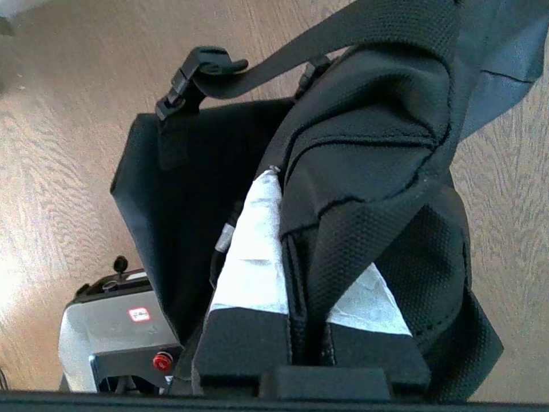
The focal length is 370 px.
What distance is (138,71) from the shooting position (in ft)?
2.11

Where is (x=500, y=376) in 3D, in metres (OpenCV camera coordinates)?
(0.487, 0.370, 0.819)

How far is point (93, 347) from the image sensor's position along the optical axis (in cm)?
58.2

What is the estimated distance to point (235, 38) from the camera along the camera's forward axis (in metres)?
0.60

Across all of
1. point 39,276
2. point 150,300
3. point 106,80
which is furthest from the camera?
point 39,276

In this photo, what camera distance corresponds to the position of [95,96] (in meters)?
0.67

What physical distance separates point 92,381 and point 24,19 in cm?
65.1

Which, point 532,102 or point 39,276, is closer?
point 532,102

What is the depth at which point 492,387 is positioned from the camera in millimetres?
834

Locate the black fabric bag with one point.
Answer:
[374,143]

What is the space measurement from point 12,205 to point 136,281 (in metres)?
0.46

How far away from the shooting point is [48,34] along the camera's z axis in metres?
0.64

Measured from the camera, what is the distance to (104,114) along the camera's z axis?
68.5cm

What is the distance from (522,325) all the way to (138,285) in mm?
743

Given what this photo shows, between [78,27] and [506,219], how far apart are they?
837 millimetres

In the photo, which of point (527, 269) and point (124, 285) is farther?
point (527, 269)

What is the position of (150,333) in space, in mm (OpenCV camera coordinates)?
(-192, 197, 558)

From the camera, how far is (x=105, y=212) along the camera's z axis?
773 mm
